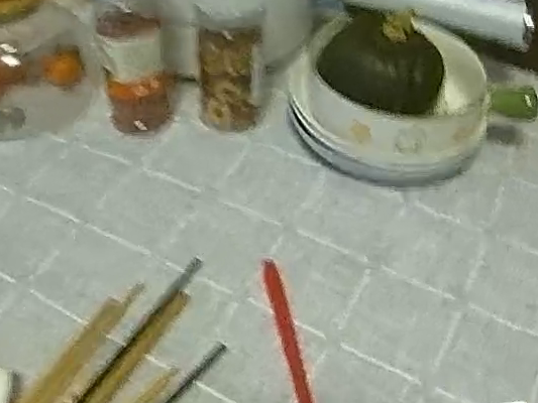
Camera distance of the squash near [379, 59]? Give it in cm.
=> The depth is 44.4 centimetres.
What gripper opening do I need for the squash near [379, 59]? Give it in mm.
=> I'd estimate 94 millimetres.
